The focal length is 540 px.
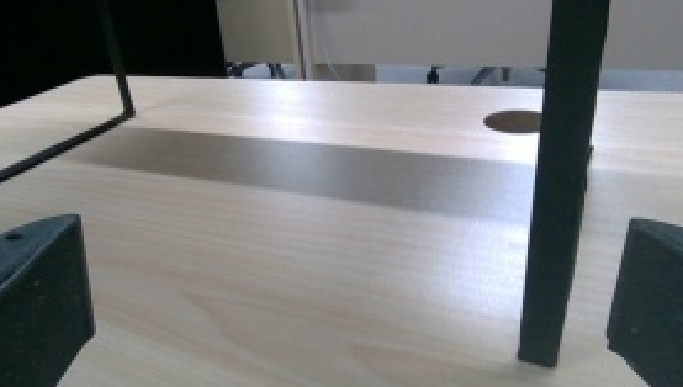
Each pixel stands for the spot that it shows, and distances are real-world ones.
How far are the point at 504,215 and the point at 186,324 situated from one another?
0.669 feet

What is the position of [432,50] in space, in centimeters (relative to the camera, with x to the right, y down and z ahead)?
(25.6, -40.8, 155.5)

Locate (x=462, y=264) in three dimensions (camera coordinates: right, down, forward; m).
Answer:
(0.066, 0.040, 0.303)

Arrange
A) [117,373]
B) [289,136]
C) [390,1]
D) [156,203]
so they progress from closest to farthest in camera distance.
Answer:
[117,373]
[156,203]
[289,136]
[390,1]

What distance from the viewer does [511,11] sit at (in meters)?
1.410

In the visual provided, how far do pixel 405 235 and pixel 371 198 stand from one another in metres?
0.055

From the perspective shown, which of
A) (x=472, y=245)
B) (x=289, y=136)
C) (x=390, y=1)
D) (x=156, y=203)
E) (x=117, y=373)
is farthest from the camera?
(x=390, y=1)

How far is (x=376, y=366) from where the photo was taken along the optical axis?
0.239 meters

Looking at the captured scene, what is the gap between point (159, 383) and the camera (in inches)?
9.30

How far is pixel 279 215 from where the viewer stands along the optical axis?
0.365 meters

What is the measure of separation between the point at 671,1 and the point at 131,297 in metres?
1.376

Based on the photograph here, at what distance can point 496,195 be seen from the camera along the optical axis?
370 millimetres

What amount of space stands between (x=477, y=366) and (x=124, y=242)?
0.236 m

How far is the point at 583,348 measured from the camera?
24.3cm

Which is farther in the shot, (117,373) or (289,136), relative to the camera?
(289,136)

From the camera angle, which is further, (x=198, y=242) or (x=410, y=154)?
(x=410, y=154)

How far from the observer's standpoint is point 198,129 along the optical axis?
53.5 centimetres

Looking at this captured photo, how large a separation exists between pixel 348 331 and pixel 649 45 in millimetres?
1341

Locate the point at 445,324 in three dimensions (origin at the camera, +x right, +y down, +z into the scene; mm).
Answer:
(49, 62, 261)

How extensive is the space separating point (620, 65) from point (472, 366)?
1341 mm

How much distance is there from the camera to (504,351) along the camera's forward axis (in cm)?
24.4

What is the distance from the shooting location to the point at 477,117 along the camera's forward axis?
0.508m

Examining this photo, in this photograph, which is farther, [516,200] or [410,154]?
[410,154]
